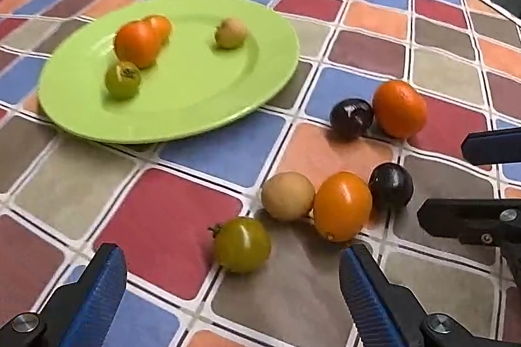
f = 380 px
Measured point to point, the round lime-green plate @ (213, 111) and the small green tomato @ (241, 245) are 0.10 m apart.
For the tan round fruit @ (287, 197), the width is 0.03 m.
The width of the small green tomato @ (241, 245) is 0.03 m.
